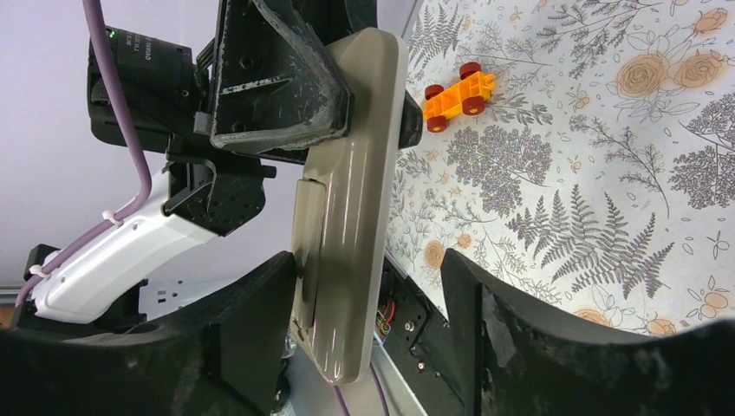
Along the viewing axis, the spot at (62, 33) lies beyond the spot at (541, 317) by 421 mm.
From the viewpoint of this photo, the spot at (697, 278) is 288 mm away.
Measured from the camera, the spot at (284, 308) is 130 mm away.
